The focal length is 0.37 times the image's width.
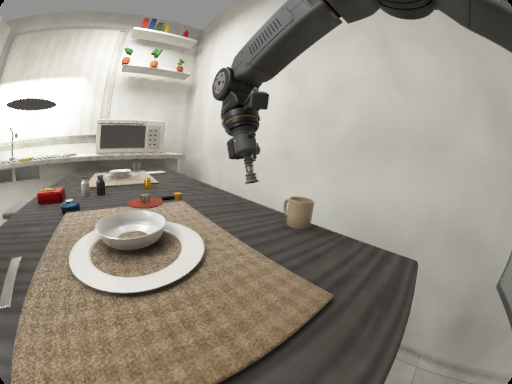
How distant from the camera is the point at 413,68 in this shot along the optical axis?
56.8cm

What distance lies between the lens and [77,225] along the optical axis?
349mm

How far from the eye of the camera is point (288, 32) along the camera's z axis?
197 millimetres

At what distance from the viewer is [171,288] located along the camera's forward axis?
24.1 cm

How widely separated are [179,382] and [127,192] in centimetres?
88.0

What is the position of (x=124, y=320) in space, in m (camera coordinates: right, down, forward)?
(-0.163, 0.159, 0.158)

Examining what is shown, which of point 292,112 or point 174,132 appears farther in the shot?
point 174,132

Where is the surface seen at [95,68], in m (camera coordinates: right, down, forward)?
(-2.017, -1.552, 1.419)

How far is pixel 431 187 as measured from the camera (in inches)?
23.95

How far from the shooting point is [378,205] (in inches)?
32.46

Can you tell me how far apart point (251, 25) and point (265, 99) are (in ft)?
6.28

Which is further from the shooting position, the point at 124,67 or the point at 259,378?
the point at 124,67

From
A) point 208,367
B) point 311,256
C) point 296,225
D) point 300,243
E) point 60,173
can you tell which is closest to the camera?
point 208,367

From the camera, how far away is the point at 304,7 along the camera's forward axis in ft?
0.54

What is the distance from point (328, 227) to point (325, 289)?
0.83 metres

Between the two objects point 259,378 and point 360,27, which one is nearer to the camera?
point 259,378

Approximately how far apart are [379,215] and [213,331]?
93.4cm

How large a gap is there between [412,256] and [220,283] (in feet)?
3.07

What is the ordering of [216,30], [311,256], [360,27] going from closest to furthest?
1. [311,256]
2. [360,27]
3. [216,30]

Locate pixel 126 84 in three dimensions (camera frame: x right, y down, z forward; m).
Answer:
(-1.700, -1.411, 1.816)

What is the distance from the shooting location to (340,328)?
19.7 cm

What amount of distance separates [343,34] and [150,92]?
2.38 metres

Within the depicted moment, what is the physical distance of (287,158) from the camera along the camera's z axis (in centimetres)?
125.5
